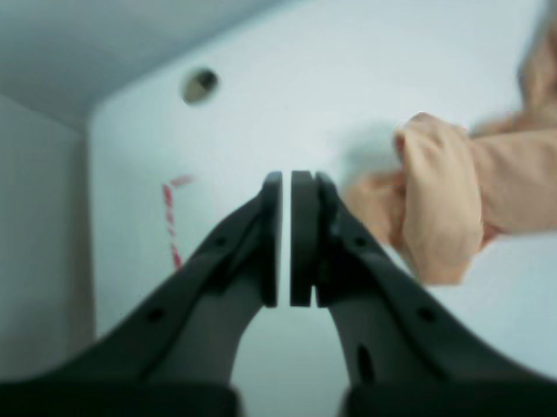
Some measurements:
- Is the point at (86, 242) farther from the camera than the point at (204, 19)? Return a boolean.
- True
- How far from the camera would you say the point at (65, 173) is in millimetres? No need to be exact.
- About 687 mm.
- The point at (341, 147) — depth in millimetres? No need to be exact.
- About 370 mm.
- In terms of distance to the camera, which is greater: the point at (33, 184) or the point at (286, 32)?
- The point at (33, 184).
- Is the gap between the camera and the point at (145, 314) smaller than 27 mm? Return a boolean.
- False
- Any idea how far the point at (341, 147) is from the point at (65, 173) in millimetres? No need to be exact.
- About 611 mm.
